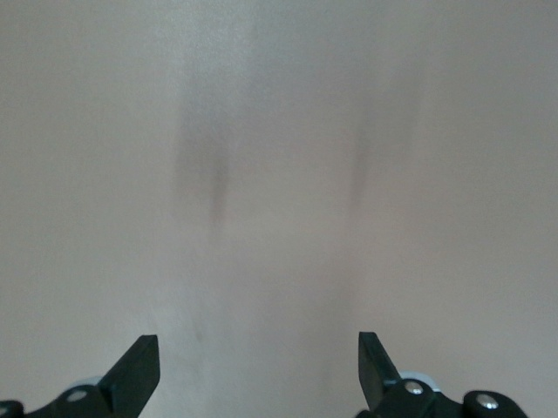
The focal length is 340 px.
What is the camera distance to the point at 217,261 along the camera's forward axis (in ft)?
0.769

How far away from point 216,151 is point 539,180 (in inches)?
9.51

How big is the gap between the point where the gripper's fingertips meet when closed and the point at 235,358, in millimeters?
95

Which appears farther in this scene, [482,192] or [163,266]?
[482,192]

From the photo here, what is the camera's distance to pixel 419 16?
229 mm

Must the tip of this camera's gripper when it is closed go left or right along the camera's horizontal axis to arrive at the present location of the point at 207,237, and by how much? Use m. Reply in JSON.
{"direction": "left", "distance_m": 0.040}

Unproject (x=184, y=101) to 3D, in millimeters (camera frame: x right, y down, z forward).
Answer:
(-63, -72, 218)

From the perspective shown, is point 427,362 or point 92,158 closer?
point 92,158

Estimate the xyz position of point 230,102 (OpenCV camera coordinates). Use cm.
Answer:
(-3.4, -7.3, 22.1)

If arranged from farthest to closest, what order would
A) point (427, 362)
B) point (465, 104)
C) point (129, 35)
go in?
point (427, 362) > point (465, 104) > point (129, 35)

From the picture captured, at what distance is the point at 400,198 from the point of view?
0.244 meters

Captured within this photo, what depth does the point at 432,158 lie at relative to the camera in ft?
0.797

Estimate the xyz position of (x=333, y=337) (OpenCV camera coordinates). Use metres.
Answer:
(0.039, 0.093, 0.252)

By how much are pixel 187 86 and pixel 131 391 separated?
175mm

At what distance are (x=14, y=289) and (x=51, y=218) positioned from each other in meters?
0.054

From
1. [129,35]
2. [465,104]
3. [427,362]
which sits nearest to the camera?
[129,35]

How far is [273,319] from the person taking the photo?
0.244 metres

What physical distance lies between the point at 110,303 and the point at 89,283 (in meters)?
0.019

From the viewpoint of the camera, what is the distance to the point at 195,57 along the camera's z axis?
215 mm

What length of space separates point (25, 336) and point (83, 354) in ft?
0.127

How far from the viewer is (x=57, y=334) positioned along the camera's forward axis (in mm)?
228

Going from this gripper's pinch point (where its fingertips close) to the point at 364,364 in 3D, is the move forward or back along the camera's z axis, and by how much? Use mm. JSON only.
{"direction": "back", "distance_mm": 28}

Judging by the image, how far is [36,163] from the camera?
21.3 cm

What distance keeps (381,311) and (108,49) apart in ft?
0.848

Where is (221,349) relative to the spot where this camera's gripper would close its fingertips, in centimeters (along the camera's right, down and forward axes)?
(-3.3, 3.7, 7.9)

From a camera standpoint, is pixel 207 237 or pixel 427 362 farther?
pixel 427 362

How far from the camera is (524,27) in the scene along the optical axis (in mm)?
238
